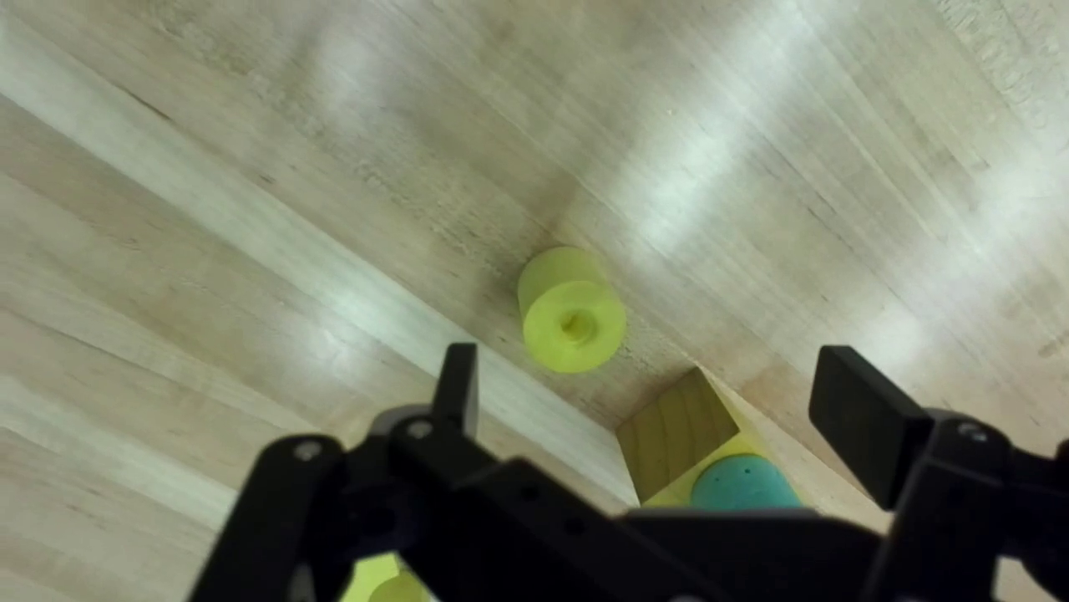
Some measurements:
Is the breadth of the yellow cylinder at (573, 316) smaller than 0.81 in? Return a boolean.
false

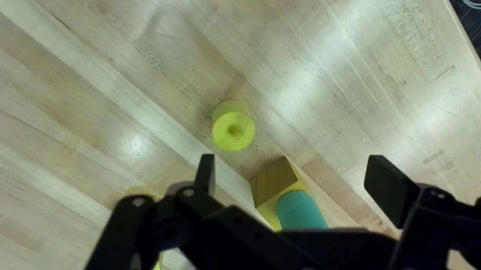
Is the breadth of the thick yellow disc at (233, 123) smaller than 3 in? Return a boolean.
true

